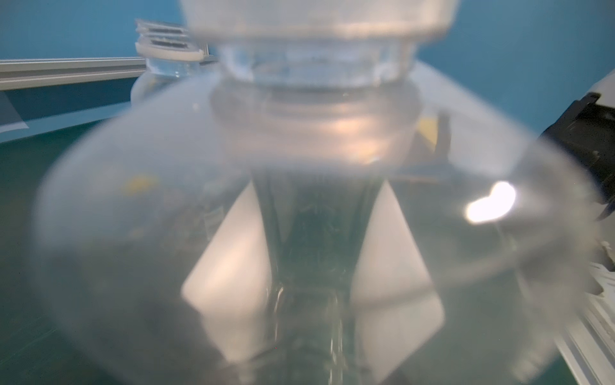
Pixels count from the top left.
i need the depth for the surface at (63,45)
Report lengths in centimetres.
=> Roughly 36.5cm.
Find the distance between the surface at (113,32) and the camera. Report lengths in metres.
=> The surface at (113,32) sits about 0.421m away.
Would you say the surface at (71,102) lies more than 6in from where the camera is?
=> yep
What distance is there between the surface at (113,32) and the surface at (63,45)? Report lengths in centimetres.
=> It's about 9.1cm.
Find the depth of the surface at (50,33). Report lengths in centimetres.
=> It's roughly 34.8cm from the lens.
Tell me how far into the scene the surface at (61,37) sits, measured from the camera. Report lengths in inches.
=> Its depth is about 14.1in.
